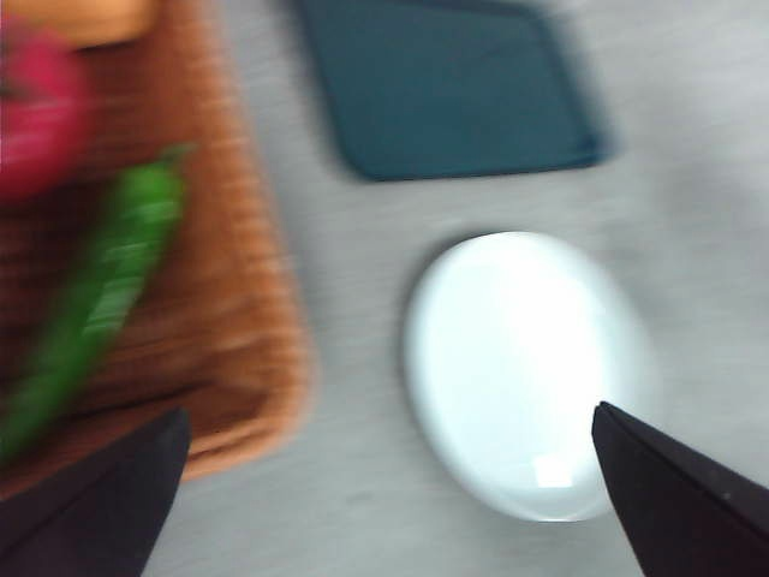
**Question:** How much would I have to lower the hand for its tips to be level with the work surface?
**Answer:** 7.1 inches.

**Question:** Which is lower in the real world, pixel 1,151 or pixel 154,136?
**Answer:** Pixel 154,136.

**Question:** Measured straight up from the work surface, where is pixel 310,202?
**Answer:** 0.0 inches.

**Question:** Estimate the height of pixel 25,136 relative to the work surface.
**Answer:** 2.5 inches.

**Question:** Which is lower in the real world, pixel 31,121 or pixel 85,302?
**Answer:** Pixel 85,302.

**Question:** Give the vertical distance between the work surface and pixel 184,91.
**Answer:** 2.0 inches.

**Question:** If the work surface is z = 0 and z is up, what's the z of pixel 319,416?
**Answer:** 0.0 inches.

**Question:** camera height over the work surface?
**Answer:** 11.5 inches.

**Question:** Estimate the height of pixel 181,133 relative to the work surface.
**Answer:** 1.7 inches.

